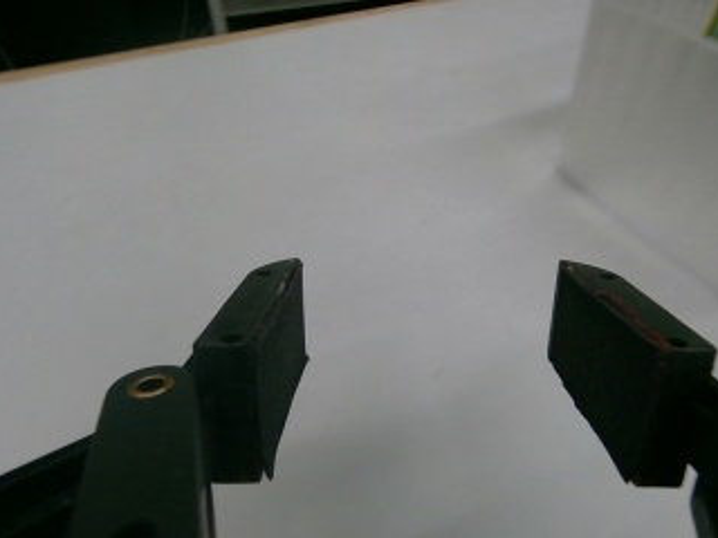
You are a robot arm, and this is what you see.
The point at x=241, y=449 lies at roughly 7.4 cm from the camera.
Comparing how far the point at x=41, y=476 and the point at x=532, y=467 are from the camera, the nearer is the point at x=41, y=476.
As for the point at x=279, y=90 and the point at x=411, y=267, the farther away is the point at x=279, y=90.
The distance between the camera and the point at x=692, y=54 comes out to 18.5 cm.
